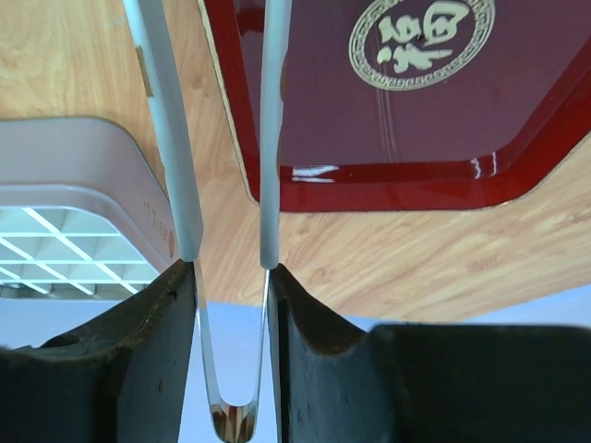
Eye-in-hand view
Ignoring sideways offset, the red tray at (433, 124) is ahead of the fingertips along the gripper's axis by 0.09m.
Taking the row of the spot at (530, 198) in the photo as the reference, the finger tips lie below it.
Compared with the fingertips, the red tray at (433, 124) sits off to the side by 0.10m to the right.
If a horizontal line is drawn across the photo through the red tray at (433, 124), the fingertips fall below it.
